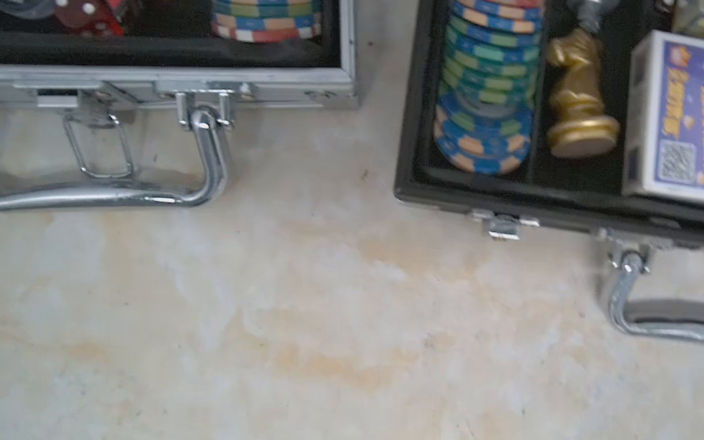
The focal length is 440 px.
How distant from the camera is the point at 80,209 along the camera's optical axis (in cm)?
20.1

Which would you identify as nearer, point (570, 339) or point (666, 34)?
point (666, 34)

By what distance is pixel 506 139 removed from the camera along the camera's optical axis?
0.166m

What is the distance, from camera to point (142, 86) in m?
0.179

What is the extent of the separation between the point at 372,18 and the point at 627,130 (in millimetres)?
118

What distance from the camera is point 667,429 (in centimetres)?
17.7

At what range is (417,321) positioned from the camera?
0.617 ft

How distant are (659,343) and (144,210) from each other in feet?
0.760

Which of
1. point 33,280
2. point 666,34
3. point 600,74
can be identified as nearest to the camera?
point 666,34

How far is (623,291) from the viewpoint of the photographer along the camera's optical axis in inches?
6.59

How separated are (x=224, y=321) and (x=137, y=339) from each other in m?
0.034

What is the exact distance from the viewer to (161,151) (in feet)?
0.663

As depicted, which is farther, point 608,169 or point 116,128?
point 116,128

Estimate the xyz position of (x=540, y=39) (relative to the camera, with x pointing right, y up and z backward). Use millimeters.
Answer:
(77, 69, -169)

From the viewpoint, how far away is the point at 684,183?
0.147 metres

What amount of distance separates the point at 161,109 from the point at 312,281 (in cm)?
9.3

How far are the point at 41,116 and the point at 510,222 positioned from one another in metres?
0.194

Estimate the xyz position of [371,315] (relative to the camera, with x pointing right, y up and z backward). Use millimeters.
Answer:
(10, -38, -189)

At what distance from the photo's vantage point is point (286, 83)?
17.3 cm

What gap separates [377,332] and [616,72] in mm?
149

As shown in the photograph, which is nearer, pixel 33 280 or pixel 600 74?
pixel 600 74

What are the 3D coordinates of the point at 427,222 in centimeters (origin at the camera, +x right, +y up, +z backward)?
(3.4, -0.1, -19.0)

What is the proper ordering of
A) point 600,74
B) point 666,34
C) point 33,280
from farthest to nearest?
point 33,280 → point 600,74 → point 666,34
